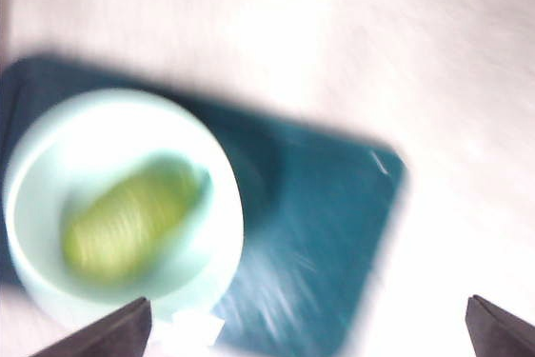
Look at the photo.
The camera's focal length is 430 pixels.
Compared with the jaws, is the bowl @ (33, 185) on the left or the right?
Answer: Left
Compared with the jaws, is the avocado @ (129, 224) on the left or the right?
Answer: Left
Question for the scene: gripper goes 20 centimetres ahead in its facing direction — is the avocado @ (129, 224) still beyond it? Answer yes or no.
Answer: No
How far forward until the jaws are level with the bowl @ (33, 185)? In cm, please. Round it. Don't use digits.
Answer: Eleven centimetres
